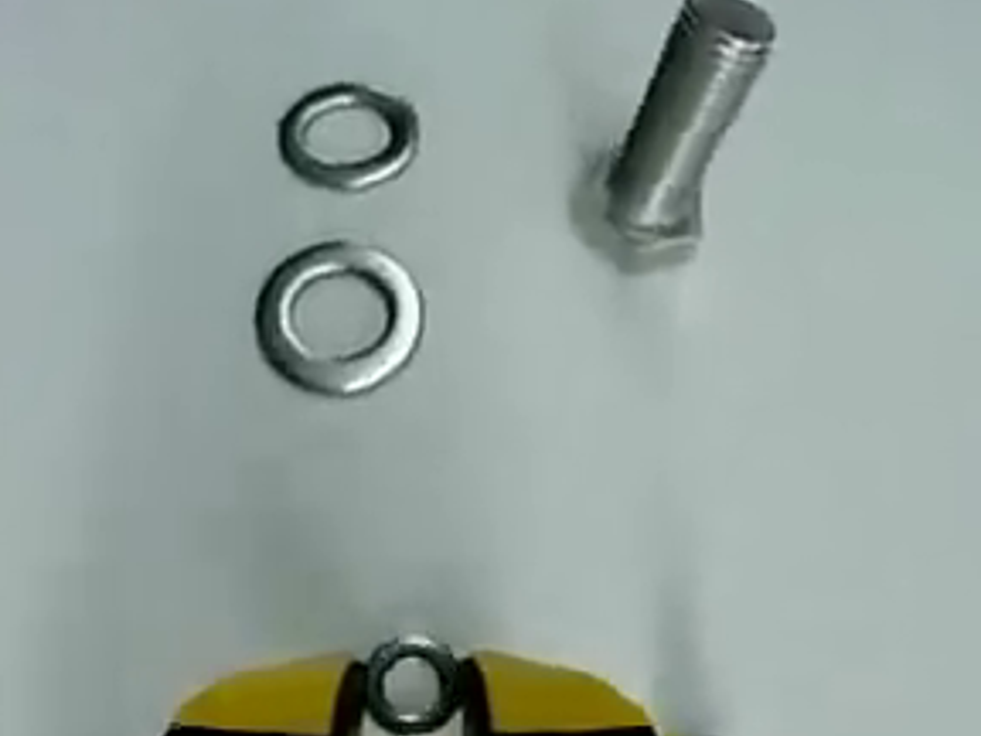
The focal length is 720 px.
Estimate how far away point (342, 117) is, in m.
0.183
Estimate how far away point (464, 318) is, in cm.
15.8
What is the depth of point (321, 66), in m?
0.192
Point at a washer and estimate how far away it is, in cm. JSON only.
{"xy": [325, 376], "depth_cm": 14.9}
